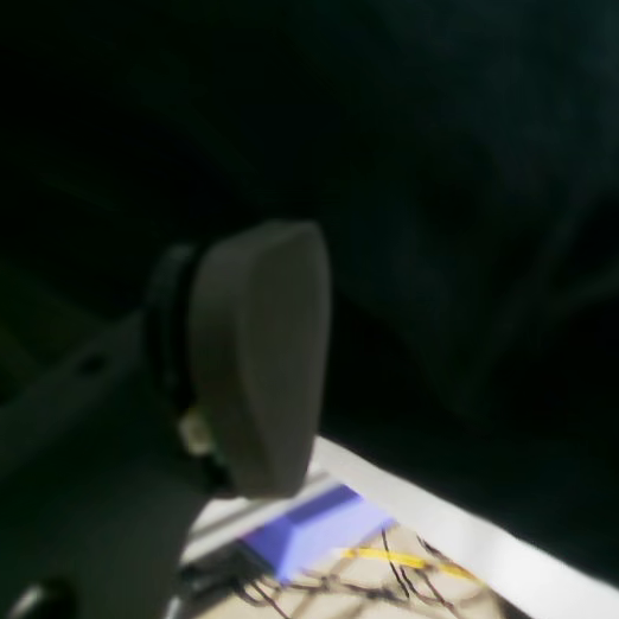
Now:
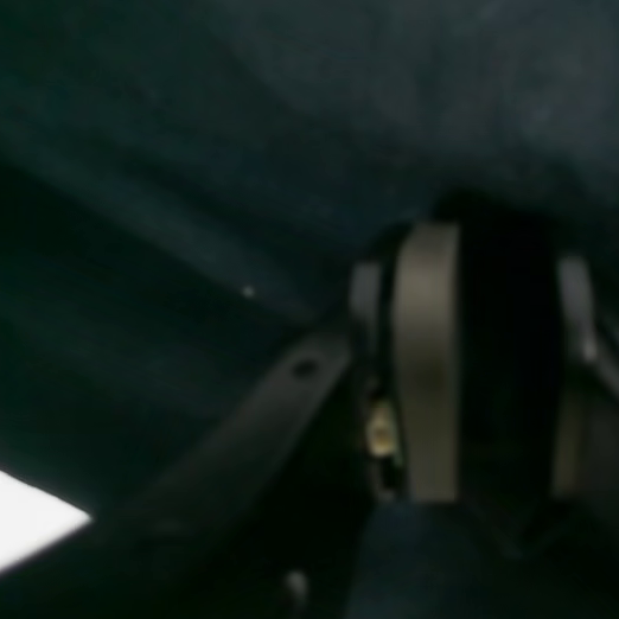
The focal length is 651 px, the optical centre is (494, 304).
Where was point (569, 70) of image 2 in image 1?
out of view
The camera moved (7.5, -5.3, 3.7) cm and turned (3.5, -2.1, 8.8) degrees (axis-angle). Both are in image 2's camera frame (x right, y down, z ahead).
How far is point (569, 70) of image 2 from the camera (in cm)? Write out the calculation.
Match in image 1: out of view, so can't triangulate
Estimated depth: about 10.8 cm
